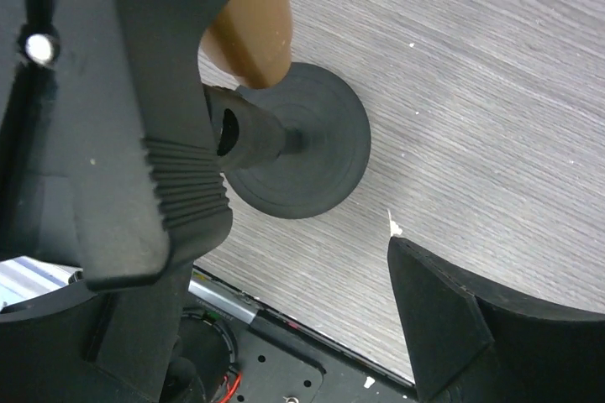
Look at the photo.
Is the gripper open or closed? It appears to be open.
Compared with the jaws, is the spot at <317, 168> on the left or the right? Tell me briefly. Easy: right.
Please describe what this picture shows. The picture shows a close view from a gripper-mounted camera of a grey wood-grained surface, with a dark object on a flat base, a brown rounded object at the top, black gripper parts in the foreground, and a dark device with red wires at the bottom.
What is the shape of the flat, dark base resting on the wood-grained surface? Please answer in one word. Round
